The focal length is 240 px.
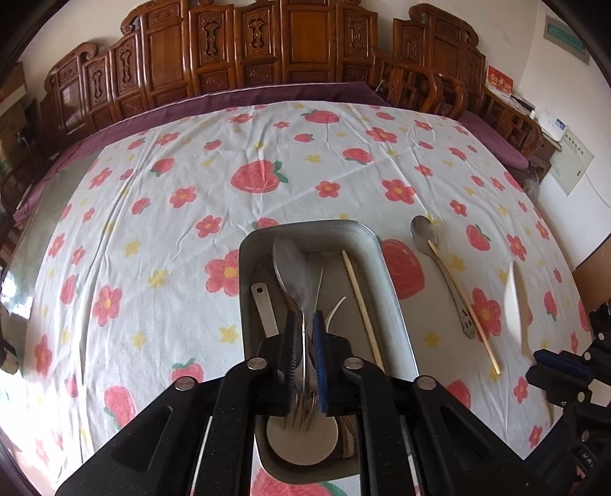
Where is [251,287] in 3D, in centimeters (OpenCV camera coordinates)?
(-5.1, 2.6, 22.2)

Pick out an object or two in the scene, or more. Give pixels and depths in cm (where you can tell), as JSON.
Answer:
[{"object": "chopstick", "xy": [363, 305], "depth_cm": 22.3}, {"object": "metal spoon", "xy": [291, 273]}, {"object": "tablecloth", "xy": [172, 237], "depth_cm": 26.4}, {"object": "grey metal tray", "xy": [386, 275], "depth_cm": 18.8}]

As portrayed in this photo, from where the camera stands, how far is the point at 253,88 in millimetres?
846

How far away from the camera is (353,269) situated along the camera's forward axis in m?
0.243

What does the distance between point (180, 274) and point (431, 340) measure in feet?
0.922

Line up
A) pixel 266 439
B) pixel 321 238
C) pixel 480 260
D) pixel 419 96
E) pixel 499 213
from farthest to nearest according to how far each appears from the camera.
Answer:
pixel 419 96
pixel 499 213
pixel 480 260
pixel 321 238
pixel 266 439

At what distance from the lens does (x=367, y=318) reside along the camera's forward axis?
217 millimetres

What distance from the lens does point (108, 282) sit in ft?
0.739

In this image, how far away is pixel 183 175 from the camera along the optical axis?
1.083ft

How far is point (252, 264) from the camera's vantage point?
0.221 m

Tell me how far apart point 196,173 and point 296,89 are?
791mm

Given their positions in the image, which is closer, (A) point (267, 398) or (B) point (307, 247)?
(A) point (267, 398)

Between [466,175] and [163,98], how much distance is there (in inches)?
51.63

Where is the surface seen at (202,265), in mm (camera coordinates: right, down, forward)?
(-115, 7, 245)

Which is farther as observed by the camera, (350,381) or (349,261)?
(349,261)

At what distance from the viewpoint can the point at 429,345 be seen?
0.205m

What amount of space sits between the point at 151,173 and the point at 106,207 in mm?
106

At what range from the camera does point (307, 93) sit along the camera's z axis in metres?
0.804
